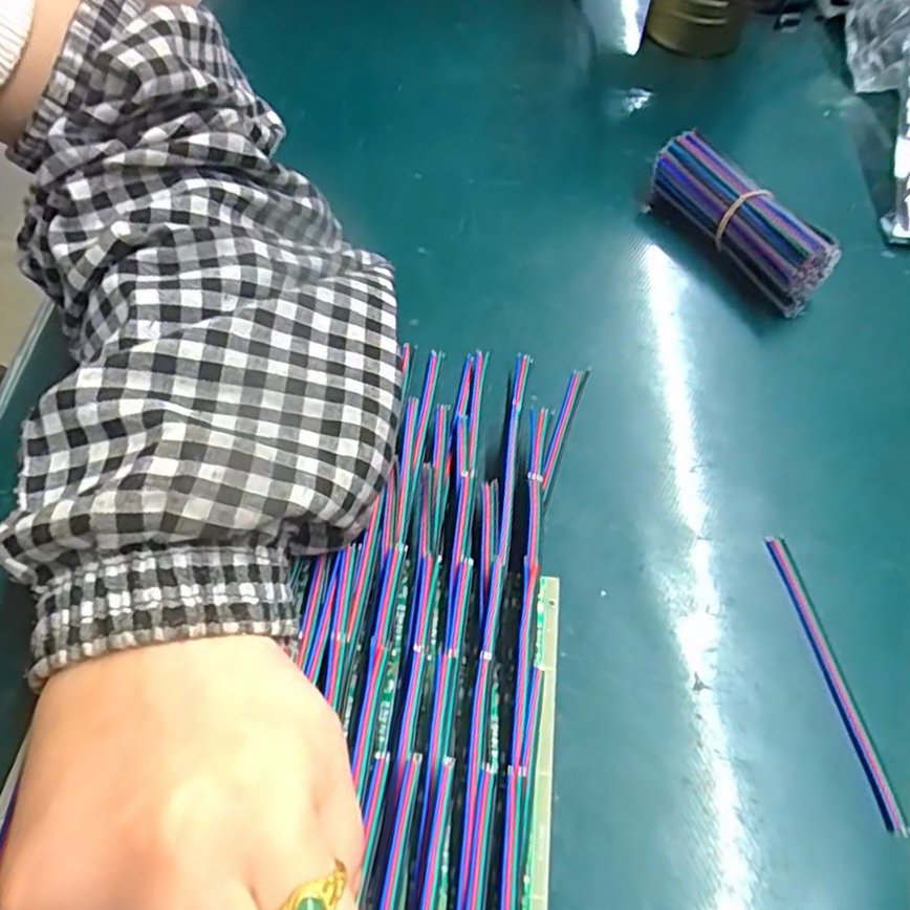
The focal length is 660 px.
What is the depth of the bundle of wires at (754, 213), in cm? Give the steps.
Edge pixels: (655, 156), (819, 285)
True size ~ 9.9 cm
Size in the image = sqrt((819 - 655)**2 + (285 - 156)**2) = 209 px
Distance from the camera = focal length * true size / size in the image = 660 * 9.9 / 209 = 31.3 cm
